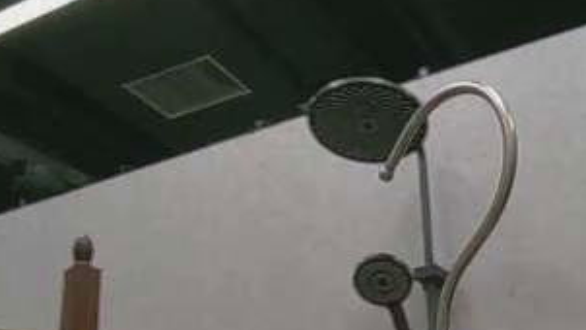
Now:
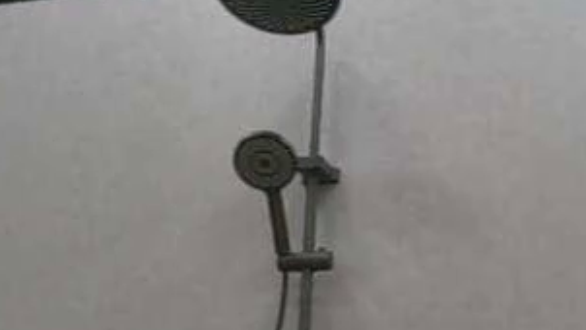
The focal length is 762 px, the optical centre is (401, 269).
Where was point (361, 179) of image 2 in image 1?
[478, 278]
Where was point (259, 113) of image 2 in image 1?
[375, 227]
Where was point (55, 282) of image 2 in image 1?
out of view
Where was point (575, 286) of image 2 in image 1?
out of view
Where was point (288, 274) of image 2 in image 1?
out of view
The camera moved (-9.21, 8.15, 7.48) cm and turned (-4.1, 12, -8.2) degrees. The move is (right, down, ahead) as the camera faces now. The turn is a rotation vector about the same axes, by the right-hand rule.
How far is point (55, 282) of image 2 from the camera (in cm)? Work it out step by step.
Match in image 1: out of view, so can't triangulate
Depth by eye ≈ 161.7 cm
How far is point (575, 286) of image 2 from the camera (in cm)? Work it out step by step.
Match in image 1: out of view, so can't triangulate
Depth by eye ≈ 138.4 cm
